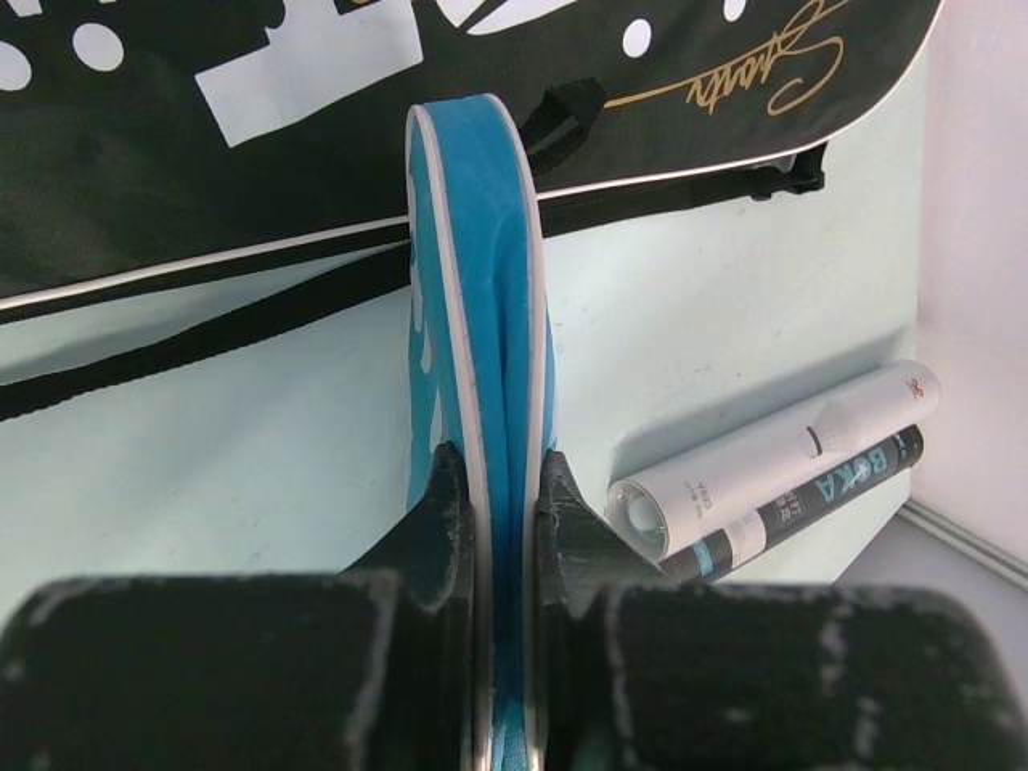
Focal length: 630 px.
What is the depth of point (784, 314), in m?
0.52
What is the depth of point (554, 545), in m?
0.09
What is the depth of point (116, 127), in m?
0.19
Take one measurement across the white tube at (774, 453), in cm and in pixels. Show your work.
Physical size ≈ 6.2 cm
Endpoints: (760, 421), (790, 489)
Size in the image = sqrt((790 - 760)^2 + (489 - 421)^2) = 74 px
